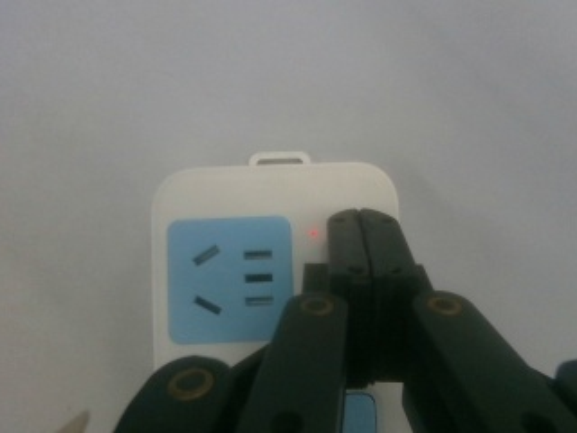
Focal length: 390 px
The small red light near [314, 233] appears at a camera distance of 11.1 cm.
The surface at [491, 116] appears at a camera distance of 14.0 cm.
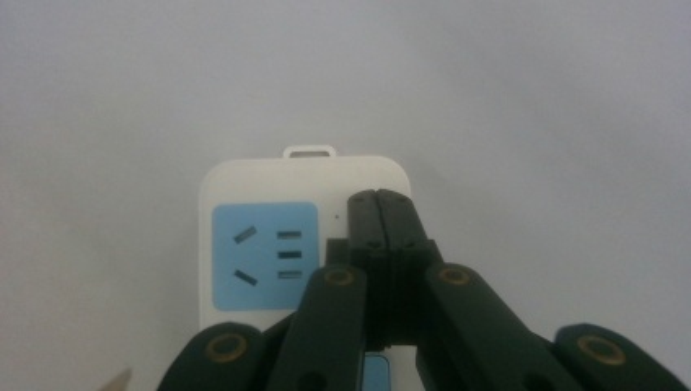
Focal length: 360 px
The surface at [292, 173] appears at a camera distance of 11.9 cm.
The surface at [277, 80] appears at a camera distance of 14.9 cm.
